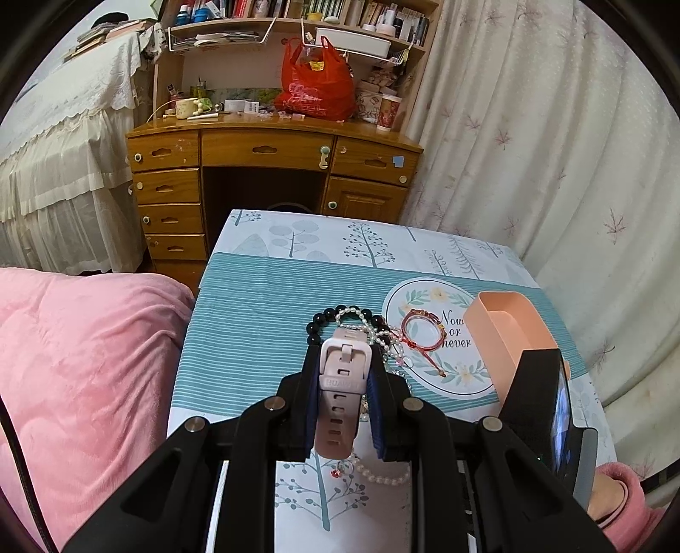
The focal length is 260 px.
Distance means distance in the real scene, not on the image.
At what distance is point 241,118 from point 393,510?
3.635 feet

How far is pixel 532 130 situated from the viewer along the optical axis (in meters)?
0.452

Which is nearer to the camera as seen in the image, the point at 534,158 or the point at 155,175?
the point at 534,158

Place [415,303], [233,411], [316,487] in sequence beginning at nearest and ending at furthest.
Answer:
[316,487]
[233,411]
[415,303]

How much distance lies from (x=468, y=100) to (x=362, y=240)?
2.202 ft

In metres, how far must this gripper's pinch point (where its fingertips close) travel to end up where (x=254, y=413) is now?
0.064

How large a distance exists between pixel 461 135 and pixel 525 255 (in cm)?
44.3

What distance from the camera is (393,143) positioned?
855 mm

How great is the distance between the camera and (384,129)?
38.90 inches

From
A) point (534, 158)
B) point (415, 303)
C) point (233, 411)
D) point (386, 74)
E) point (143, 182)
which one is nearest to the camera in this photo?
point (233, 411)

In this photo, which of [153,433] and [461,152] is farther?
[461,152]

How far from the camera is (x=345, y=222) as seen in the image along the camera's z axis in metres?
0.474

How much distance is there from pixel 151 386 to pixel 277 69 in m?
1.418

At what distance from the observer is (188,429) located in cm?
6.2

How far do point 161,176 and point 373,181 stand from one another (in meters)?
0.854

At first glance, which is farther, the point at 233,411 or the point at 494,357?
the point at 494,357

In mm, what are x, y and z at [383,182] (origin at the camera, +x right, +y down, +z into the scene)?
(181, -422, 969)

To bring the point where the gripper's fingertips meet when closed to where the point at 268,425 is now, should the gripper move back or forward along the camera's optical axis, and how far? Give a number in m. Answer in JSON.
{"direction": "back", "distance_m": 0.063}

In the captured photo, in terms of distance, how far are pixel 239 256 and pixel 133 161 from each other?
0.872 metres

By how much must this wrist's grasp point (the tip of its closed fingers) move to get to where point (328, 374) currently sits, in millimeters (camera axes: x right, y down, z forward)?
(-4, -1, -30)

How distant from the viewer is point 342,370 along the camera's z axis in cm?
10.1

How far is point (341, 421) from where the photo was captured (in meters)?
0.103

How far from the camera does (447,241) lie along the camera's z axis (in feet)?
1.673

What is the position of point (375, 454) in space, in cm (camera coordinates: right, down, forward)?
(3.4, 15.5, 20.8)

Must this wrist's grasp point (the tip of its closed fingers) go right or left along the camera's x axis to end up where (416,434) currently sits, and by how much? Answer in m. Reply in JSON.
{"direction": "right", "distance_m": 0.024}

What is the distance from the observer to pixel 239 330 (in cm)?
27.8

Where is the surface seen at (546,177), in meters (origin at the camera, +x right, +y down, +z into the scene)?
(0.507, -0.270, 0.441)
